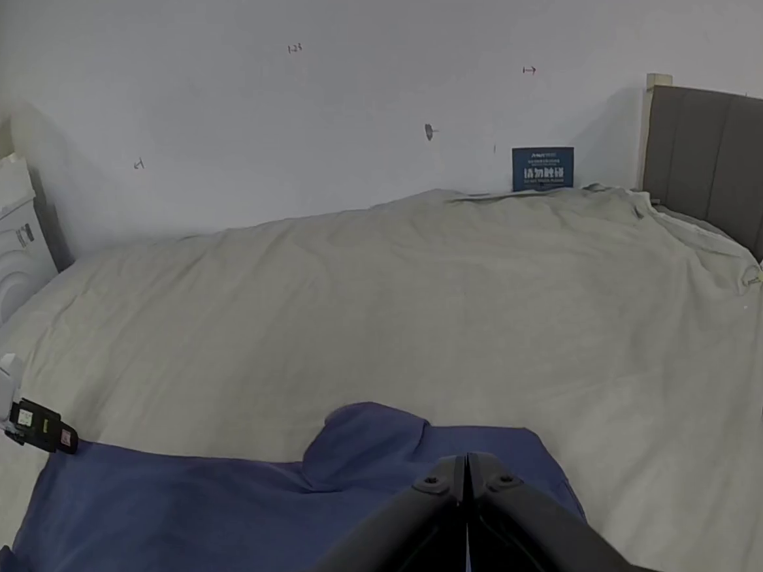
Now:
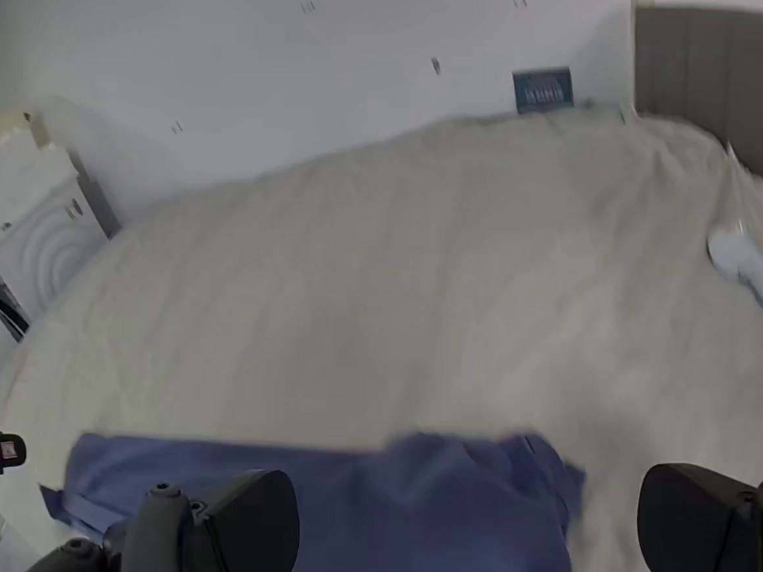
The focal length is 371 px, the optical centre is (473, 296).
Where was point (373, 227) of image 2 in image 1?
[349, 346]
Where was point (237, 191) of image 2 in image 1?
[193, 250]
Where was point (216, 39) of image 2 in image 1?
[192, 68]
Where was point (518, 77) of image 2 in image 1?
[517, 153]
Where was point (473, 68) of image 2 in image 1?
[470, 139]
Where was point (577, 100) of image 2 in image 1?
[578, 182]
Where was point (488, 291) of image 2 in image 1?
hidden
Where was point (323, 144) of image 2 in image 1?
[294, 206]
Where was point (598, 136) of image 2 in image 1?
[615, 236]
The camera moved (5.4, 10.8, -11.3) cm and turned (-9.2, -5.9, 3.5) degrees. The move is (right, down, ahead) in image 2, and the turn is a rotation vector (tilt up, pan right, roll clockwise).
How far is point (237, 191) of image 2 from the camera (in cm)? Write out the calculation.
Same point in image 1: (193, 250)
Lens distortion: too large to triangulate
Depth ≈ 93.6 cm
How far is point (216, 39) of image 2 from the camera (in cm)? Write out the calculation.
Same point in image 1: (192, 68)
Lens distortion: too large to triangulate
Depth ≈ 81.2 cm
